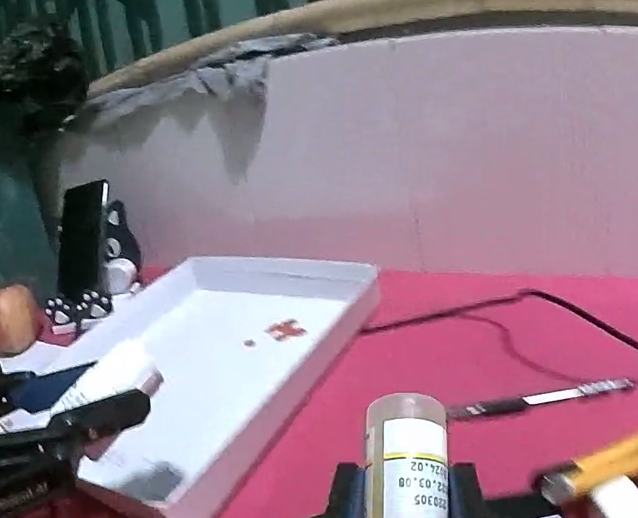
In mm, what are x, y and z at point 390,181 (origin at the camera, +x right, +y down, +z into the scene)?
(72, -81, 526)

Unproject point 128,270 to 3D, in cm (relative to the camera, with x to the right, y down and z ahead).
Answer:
(-25.0, 0.8, 64.3)

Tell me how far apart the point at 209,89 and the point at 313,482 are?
17.46 inches

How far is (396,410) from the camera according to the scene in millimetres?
119

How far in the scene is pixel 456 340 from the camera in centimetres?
42.0

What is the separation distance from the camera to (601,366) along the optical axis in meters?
0.341

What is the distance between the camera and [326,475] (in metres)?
0.312

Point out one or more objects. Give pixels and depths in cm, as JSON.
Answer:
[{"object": "white plug adapter", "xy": [620, 510], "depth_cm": 20.1}, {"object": "small dropper bottle", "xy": [404, 496], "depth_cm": 10.1}, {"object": "yellow batteries", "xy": [609, 460], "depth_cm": 24.1}]

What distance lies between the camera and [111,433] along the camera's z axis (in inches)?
8.44

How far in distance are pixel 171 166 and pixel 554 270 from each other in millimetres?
472

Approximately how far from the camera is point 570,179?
444 mm

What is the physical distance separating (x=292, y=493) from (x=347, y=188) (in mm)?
335

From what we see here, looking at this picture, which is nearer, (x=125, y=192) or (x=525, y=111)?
(x=525, y=111)

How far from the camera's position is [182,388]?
0.432m

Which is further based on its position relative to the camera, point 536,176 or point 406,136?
point 406,136

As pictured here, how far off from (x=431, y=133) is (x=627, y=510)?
1.255 ft

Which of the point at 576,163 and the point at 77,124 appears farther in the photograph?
the point at 77,124

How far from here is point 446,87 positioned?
0.462 metres
